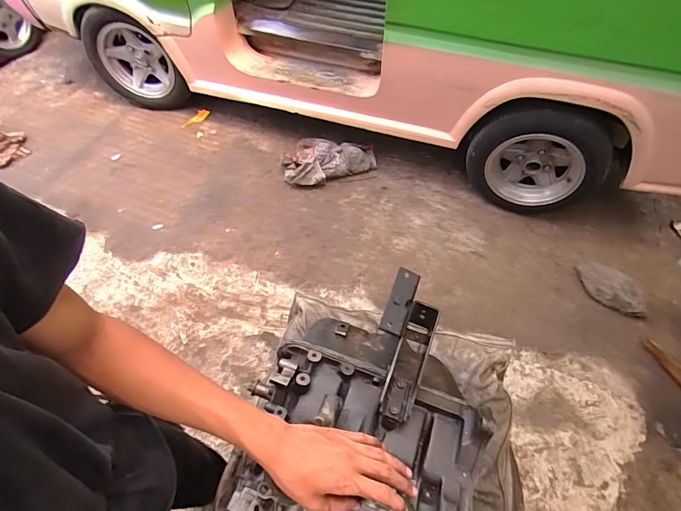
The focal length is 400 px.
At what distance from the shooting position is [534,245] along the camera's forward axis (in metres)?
1.637

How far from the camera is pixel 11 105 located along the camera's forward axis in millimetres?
2060

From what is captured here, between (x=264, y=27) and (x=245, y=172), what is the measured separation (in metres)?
0.599

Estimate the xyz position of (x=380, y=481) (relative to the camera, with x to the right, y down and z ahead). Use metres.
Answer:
(0.044, 0.247, 0.432)

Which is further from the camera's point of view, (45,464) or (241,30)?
(241,30)

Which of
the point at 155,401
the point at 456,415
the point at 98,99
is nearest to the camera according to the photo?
the point at 155,401

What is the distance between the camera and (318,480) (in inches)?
16.59

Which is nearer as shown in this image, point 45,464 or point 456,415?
point 45,464

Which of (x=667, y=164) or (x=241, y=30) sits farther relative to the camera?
(x=241, y=30)

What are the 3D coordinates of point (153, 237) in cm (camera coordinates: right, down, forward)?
(-77.0, -7.3, 163.2)

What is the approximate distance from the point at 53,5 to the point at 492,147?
196.5 cm

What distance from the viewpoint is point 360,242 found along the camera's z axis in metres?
1.627

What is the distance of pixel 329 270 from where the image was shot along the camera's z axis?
1.548 meters

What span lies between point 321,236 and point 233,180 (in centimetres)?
50.1

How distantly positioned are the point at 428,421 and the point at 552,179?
1.287 m

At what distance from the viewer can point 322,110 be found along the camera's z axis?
1.667m

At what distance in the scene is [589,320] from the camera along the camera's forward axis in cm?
147.5

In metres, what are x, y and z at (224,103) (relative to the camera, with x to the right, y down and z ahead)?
(-0.580, -0.757, 1.976)

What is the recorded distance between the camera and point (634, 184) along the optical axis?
1464mm

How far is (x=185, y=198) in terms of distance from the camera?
169.3cm

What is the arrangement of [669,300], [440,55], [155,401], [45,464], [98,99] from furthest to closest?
[98,99] > [669,300] > [440,55] > [155,401] > [45,464]

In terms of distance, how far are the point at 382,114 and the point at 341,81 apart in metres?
0.223

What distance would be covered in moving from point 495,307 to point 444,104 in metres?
0.786
